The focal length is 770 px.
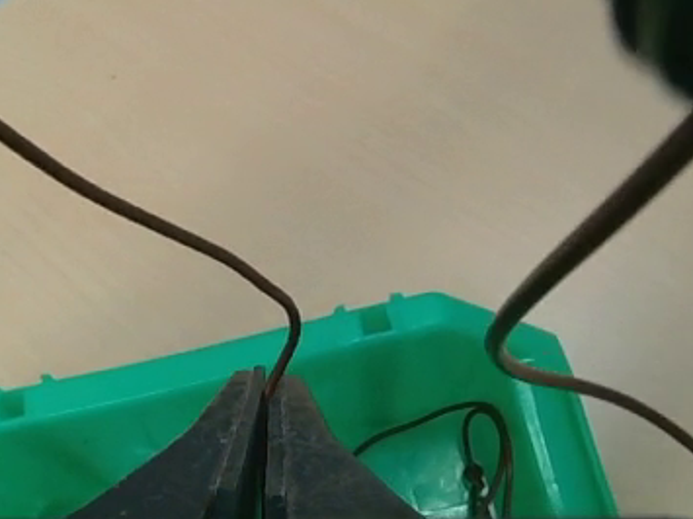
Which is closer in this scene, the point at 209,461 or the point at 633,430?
the point at 209,461

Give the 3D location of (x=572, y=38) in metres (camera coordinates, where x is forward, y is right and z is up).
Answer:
(0.316, 0.090, 0.088)

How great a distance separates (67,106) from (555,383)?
224 mm

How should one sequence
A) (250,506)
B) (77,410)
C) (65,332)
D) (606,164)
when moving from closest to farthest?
1. (250,506)
2. (77,410)
3. (65,332)
4. (606,164)

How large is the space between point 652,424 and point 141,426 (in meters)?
0.16

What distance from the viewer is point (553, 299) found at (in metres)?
0.27

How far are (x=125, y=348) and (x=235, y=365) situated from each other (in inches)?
3.85

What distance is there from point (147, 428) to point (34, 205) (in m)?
0.14

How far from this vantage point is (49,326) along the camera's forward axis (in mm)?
268

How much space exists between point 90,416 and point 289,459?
3.93 inches

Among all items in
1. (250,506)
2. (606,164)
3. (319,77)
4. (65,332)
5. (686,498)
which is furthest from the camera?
(319,77)

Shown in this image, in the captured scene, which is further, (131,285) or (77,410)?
(131,285)

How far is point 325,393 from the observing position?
0.20 meters

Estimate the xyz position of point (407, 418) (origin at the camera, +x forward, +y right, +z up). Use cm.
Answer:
(23.7, 1.9, -5.0)

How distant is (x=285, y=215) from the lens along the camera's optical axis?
0.28 m

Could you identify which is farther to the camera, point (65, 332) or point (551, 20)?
point (551, 20)

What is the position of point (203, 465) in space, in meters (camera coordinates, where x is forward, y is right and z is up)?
(0.094, -0.018, -0.026)

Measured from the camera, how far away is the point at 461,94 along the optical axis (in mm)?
306

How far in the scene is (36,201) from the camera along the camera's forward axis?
291mm

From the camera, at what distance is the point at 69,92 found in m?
0.31

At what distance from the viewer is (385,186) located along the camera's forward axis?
288 mm

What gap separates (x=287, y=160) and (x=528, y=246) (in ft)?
0.31

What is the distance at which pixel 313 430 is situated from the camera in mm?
109
